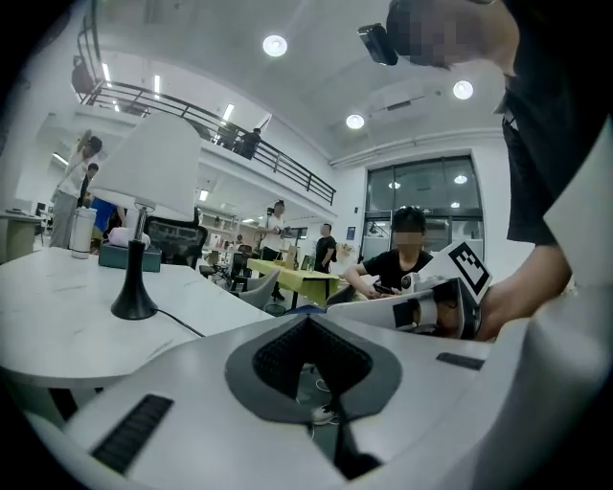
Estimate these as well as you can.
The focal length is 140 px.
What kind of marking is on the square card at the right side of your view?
A black-and-white blocky marker pattern
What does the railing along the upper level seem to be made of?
The railing seems to be made of dark metal.
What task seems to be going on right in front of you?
A person seems to be handling a device with a square marker on it, but the exact task isn't clear.
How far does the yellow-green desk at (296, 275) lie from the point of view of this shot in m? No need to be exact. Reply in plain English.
The image puts the yellow-green desk at (296, 275) at a depth of 1.3 meters.
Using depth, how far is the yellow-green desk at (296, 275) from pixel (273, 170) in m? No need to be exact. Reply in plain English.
The estimated distance from pixel (273, 170) to the yellow-green desk at (296, 275) is 3.4 meters.
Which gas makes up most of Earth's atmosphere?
Nitrogen
